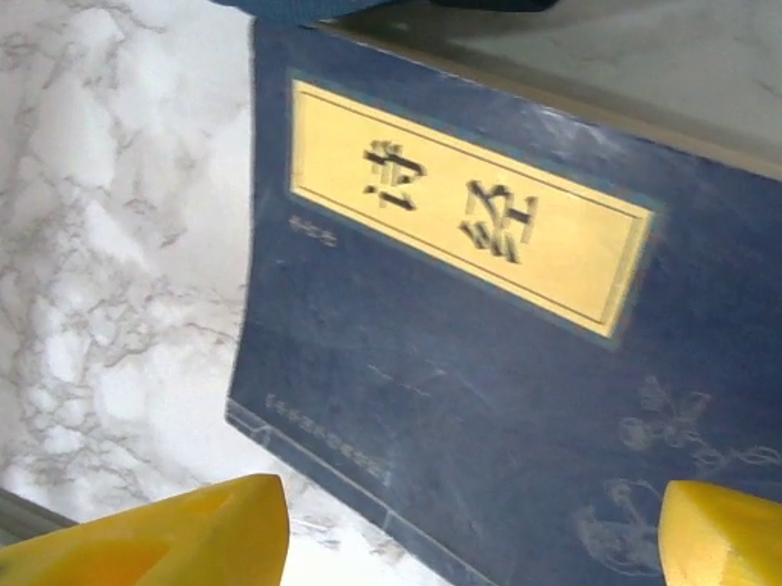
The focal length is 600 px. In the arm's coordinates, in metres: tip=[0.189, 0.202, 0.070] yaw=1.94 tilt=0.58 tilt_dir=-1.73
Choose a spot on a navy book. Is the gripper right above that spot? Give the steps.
Navy book: pixel (594, 410)
Spot straight below the gripper: (581, 411)
Gap right in the image ≈ 0.003 m
Gap up in the image ≈ 0.000 m
Image right, in the arm's axes = (cos(yaw), sin(yaw)) = (cos(1.94), sin(1.94)) = (-0.361, 0.933)
Image up, in the arm's axes = (-sin(yaw), cos(yaw)) = (-0.933, -0.361)
Move = gap right × image right + gap up × image up = 0.003 × (-0.361, 0.933) + 0.000 × (-0.933, -0.361) = (-0.001, 0.003) m
New position = tip + move = (0.189, 0.202) + (-0.001, 0.003) = (0.188, 0.205) m
Distance to move = √((-0.001)² + 0.003²) = 0.003 m
Lined up (within 0.02 m)? 0.003 < 0.02, so yes
